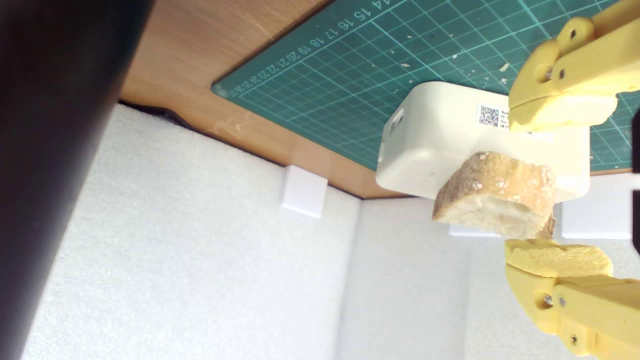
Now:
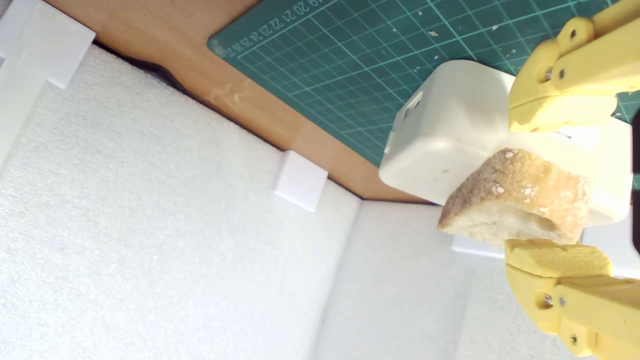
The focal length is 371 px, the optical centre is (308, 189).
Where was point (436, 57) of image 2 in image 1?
[410, 81]
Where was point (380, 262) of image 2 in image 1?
[386, 255]
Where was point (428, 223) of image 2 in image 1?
[424, 214]
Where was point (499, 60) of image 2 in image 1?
[463, 79]
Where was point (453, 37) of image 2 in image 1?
[422, 66]
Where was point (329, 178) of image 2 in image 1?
[329, 184]
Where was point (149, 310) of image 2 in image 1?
[185, 328]
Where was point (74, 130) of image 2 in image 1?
[98, 177]
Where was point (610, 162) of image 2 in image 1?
[568, 148]
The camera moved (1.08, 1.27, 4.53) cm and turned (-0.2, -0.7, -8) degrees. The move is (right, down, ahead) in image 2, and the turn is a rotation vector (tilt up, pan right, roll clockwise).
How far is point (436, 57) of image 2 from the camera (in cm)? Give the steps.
Match in image 1: (410, 81)
Lens distortion: small
Corrected for the turn = (410, 81) rotated by (0.2, 0.7, 8) degrees = (429, 95)
Parallax in y = 95 - 57 = 38 px
Pixels from centre = 95 - 189 = -94 px
Depth = (focal length * move down - pixels from centre * move ahead) / parallax = (371 * 1.27 - (-94) * 4.53) / 38 = (471.17 - (-425.82)) / 38 = 896.99 / 38 = 23.6 cm
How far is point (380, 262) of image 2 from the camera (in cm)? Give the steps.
Match in image 1: (386, 255)
Lens distortion: small
Corrected for the turn = (386, 255) rotated by (0.2, 0.7, 8) degrees = (381, 264)
Parallax in y = 264 - 262 = 2 px, too small to triangulate
Estimated depth ≈ 56.3 cm
